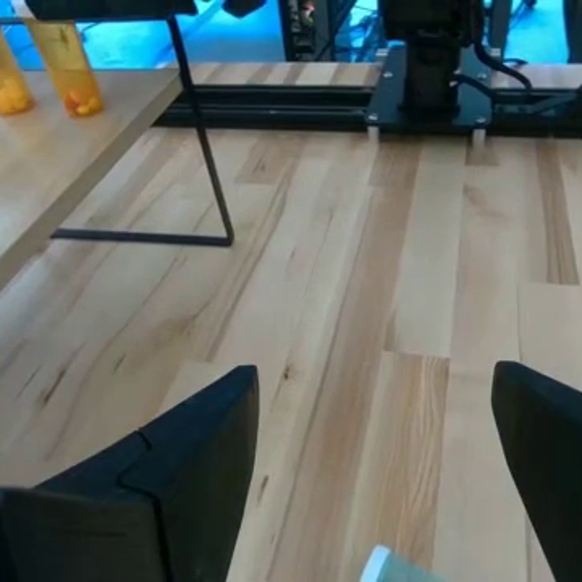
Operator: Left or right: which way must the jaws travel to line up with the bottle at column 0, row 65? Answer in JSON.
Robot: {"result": "left"}
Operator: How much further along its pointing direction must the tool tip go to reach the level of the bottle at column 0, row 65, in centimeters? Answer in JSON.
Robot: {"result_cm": 23.8}
